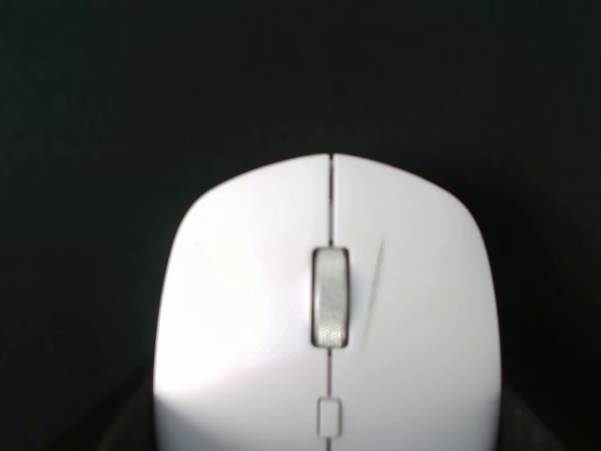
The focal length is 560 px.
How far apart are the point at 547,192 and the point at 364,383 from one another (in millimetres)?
57

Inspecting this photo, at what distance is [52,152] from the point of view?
115 mm

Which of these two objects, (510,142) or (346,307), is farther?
(510,142)

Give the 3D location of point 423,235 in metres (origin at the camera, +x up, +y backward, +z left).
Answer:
(-0.001, -0.092, -0.020)

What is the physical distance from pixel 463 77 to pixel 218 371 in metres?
0.07

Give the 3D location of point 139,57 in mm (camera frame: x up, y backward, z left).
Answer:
(33, -111, 31)

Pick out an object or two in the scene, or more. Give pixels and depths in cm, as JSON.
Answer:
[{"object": "mouse", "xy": [328, 311], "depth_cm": 8.7}]

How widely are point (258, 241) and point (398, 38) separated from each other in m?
0.05

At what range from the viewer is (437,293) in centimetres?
8.9

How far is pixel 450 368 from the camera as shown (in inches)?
3.42

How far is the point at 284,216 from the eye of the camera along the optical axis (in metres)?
0.09

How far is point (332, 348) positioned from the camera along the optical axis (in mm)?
86

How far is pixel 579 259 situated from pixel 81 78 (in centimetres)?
10.6

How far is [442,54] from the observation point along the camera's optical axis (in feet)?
0.36

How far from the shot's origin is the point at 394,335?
0.287ft

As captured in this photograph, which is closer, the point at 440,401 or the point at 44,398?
the point at 440,401

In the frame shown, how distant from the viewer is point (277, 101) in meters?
0.11
